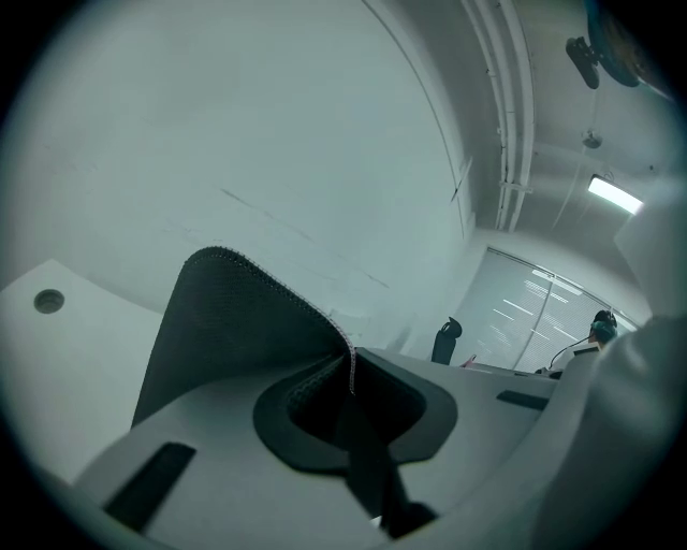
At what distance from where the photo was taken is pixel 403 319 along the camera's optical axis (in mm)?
1406

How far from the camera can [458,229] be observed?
1.519m

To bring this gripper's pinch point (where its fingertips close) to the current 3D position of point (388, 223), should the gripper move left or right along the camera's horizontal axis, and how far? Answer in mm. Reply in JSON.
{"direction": "right", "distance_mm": 204}

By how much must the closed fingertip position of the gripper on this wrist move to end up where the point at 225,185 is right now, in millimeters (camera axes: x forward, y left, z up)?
(221, 314, 274)

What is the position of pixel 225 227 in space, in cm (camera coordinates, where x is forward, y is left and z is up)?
(37.2, 32.2, 11.9)

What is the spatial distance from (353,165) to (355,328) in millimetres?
778

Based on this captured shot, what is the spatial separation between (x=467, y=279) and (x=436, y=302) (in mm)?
573

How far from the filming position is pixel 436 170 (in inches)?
34.04

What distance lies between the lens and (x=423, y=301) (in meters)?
1.582

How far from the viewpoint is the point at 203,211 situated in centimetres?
32.0

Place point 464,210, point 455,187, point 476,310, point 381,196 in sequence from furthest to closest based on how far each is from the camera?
point 476,310
point 464,210
point 455,187
point 381,196

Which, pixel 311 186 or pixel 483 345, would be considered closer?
pixel 311 186

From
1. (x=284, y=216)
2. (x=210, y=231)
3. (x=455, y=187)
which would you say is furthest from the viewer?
(x=455, y=187)

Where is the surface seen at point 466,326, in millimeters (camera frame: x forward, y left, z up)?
(1788, -1602, -728)

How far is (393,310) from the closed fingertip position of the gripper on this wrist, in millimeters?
1171

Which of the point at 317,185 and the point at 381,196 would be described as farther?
the point at 381,196

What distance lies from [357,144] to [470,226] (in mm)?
2131

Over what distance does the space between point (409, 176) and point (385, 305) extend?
804 mm

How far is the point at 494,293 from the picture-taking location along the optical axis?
5.496 feet

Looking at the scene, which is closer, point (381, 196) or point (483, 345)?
point (381, 196)

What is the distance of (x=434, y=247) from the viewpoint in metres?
1.241

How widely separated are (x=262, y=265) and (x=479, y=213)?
9.512 feet

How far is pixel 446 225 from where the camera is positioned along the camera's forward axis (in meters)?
1.251

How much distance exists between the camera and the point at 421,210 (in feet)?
3.004

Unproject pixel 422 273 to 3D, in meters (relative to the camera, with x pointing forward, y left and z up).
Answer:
(1.270, -0.642, -0.019)

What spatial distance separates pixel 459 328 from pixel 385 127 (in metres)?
1.688

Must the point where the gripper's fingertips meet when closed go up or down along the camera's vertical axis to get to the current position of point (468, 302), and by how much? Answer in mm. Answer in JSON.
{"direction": "down", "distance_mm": 370}
